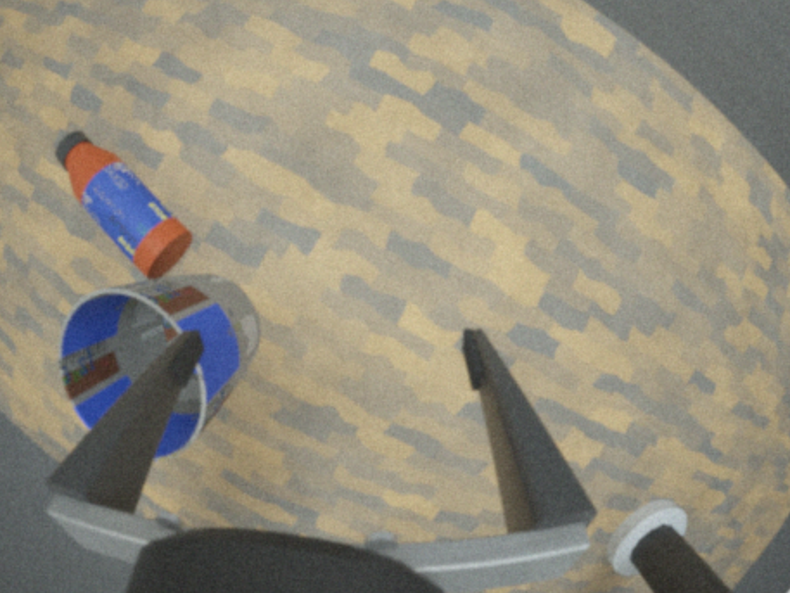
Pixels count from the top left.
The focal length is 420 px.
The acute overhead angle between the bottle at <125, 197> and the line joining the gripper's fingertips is 43°.
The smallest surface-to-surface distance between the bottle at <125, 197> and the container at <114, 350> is 0.7 centimeters.
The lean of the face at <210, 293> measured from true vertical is 3°.
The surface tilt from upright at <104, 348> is 2°.
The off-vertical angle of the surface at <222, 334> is 2°.
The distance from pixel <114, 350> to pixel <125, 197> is 9.8 centimeters.
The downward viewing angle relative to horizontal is 80°.
